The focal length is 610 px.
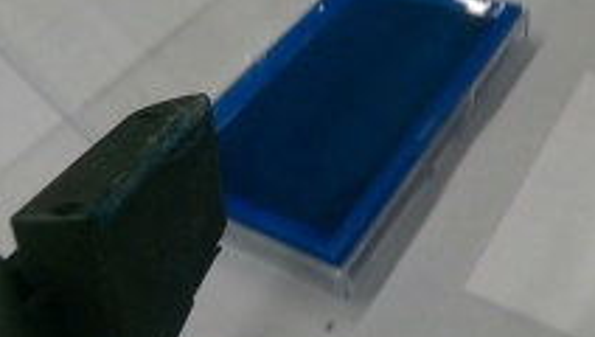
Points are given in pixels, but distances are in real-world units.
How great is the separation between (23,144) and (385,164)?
0.533 ft

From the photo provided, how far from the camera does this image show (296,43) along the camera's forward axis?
9.88 inches

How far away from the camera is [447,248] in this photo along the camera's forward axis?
0.186 metres

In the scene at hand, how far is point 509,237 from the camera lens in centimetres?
18.2

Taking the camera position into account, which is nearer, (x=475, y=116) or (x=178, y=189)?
(x=178, y=189)

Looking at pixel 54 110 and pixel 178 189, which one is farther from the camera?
pixel 54 110

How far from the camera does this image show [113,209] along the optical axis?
2.99 inches

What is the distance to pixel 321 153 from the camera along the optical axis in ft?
0.682

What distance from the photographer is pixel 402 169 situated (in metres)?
0.193

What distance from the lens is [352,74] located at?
231 mm

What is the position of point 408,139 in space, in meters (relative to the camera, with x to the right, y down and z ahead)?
(0.038, -0.010, 0.201)

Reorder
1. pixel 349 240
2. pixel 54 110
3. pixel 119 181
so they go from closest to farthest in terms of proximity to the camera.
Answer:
1. pixel 119 181
2. pixel 349 240
3. pixel 54 110

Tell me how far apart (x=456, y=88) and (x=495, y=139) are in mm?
23

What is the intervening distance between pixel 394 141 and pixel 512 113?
5.0 cm

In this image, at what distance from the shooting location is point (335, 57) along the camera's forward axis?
24.1cm

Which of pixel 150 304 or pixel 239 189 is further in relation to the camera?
pixel 239 189

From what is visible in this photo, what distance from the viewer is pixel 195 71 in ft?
0.928

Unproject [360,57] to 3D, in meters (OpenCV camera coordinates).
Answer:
(0.025, -0.043, 0.237)

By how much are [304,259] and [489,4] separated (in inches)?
5.17

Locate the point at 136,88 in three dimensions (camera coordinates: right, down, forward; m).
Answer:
(-0.069, -0.035, 0.285)

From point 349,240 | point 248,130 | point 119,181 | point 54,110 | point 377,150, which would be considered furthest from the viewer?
point 54,110

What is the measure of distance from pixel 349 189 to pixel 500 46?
85 millimetres

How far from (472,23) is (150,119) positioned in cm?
17.0
